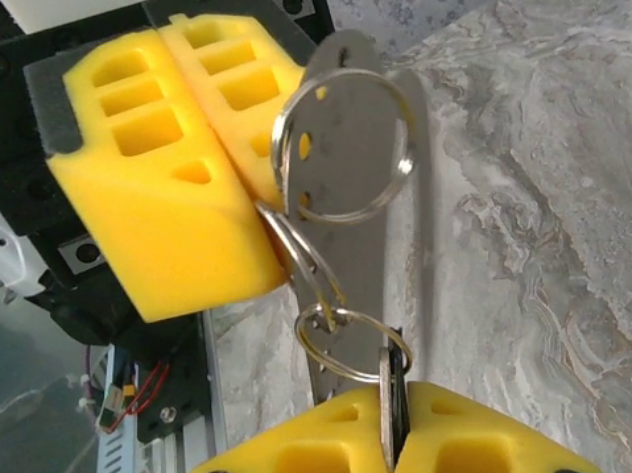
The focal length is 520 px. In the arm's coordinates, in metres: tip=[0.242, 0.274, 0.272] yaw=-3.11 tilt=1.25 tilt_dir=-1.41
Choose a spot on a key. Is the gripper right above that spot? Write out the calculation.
Key: at (387, 384)
Going straight down, the gripper lands: below the image
Error right in the image ≈ 0.006 m
Error up in the image ≈ -0.003 m
Image right, in the arm's axes = (cos(yaw), sin(yaw)) = (cos(-3.11), sin(-3.11)) = (-1.000, -0.032)
Image up, in the arm's axes = (-sin(yaw), cos(yaw)) = (0.032, -1.000)
Move = error right × image right + error up × image up = 0.006 × (-1.000, -0.032) + (-0.003) × (0.032, -1.000) = (-0.006, 0.003) m
New position = tip + move = (0.242, 0.274) + (-0.006, 0.003) = (0.236, 0.277) m
Distance to move = √((-0.006)² + 0.003²) = 0.007 m
Lined up (within 0.02 m)? 0.007 < 0.02, so yes
